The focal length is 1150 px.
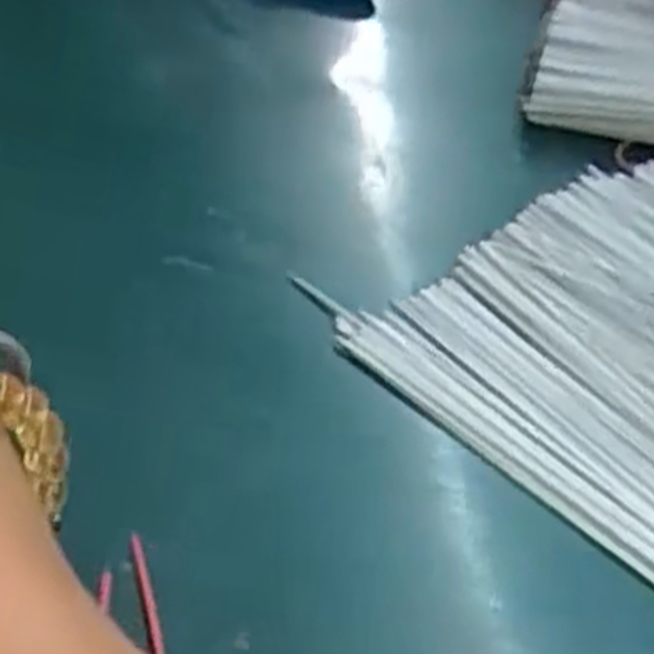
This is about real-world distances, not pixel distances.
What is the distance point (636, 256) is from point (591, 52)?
9.1cm

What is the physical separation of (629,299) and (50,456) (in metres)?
0.156

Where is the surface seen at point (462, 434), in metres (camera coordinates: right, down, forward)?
(0.034, 0.027, 0.289)

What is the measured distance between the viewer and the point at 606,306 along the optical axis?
297 millimetres

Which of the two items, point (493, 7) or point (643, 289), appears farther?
point (493, 7)

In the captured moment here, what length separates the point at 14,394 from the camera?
0.198m

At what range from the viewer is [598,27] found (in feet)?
1.201

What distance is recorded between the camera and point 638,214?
32.1 centimetres

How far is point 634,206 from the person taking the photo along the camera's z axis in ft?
1.068

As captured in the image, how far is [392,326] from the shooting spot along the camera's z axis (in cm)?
30.5

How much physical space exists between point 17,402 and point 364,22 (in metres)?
0.263

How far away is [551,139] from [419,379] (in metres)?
0.117

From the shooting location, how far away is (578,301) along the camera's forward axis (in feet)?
0.987

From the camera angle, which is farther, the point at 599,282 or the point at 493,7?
the point at 493,7

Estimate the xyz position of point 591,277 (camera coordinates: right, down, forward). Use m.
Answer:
(0.069, -0.013, 0.303)

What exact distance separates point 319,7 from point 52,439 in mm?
259

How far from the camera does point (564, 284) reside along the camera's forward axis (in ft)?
0.999

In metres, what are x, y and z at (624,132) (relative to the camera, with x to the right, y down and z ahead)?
(0.094, -0.062, 0.364)

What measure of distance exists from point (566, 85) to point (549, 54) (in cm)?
1.1

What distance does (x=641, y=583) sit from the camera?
0.257m
